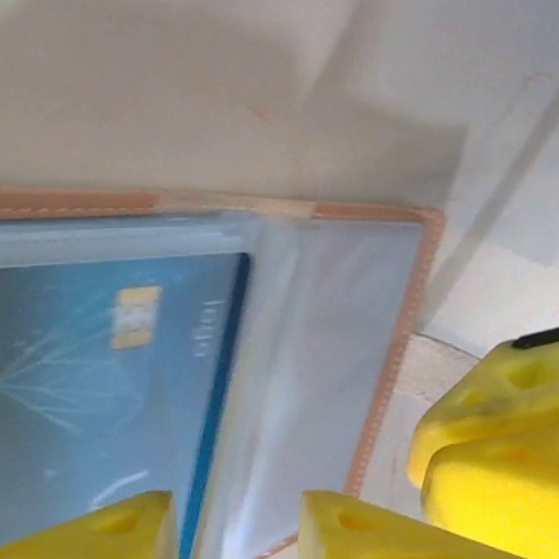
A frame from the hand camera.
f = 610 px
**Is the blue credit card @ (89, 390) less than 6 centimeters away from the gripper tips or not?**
yes

